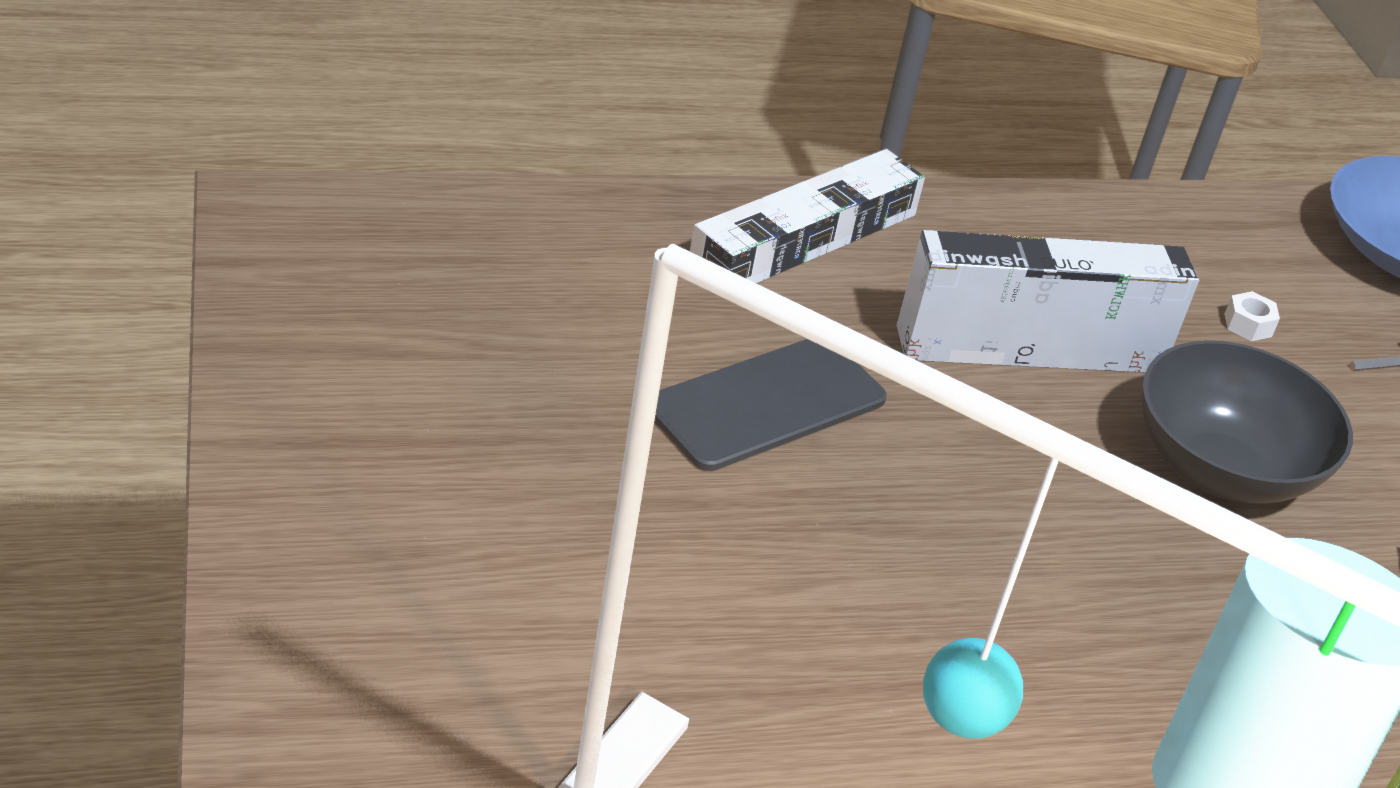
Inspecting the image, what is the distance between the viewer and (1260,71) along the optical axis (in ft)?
10.454

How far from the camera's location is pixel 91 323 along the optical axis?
2.296 meters

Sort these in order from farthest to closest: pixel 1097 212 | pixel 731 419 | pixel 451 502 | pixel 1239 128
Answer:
pixel 1239 128 → pixel 1097 212 → pixel 731 419 → pixel 451 502

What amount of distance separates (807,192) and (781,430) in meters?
0.226

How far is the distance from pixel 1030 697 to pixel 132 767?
1086 millimetres

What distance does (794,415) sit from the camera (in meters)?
1.185

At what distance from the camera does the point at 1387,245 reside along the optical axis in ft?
4.715

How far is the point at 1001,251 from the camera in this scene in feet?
4.011

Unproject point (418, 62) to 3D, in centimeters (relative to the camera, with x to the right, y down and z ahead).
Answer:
(-42.7, -50.3, 284.2)

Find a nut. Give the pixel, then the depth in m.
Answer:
(1251,316), 1.320 m

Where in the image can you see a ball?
[972,689]

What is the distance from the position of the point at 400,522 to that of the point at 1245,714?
55.0 cm

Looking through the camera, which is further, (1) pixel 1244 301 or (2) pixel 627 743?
(1) pixel 1244 301

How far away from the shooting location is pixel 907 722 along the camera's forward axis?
101.9cm

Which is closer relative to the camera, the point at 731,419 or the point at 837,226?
the point at 731,419

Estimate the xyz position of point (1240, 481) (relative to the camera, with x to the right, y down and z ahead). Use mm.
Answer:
(329, 53, 1142)

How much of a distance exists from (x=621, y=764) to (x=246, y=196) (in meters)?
0.541

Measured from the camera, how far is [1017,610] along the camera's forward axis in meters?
1.095

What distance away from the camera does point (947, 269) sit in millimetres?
1207
